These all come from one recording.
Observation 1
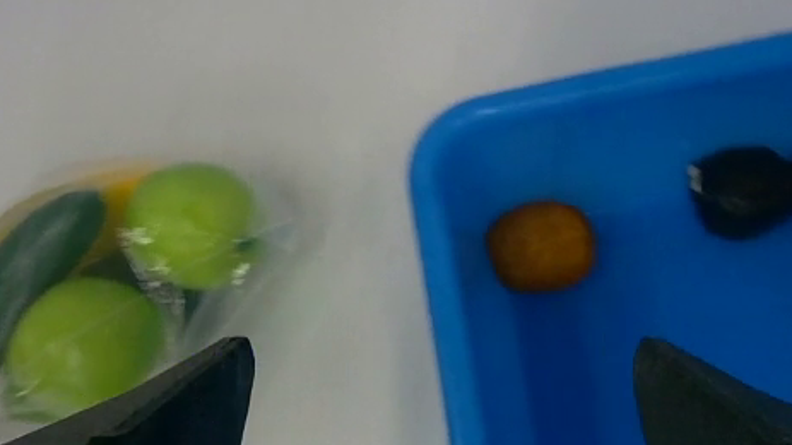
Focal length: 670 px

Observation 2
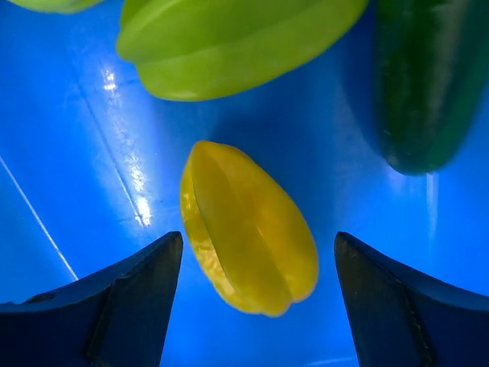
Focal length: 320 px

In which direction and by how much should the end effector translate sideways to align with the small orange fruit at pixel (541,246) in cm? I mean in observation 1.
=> Close to 5.8 cm right.
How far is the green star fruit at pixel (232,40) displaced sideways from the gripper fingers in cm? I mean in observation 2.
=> It comes to 0.7 cm left.
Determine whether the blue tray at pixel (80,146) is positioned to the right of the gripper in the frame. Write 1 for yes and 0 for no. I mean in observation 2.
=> 0
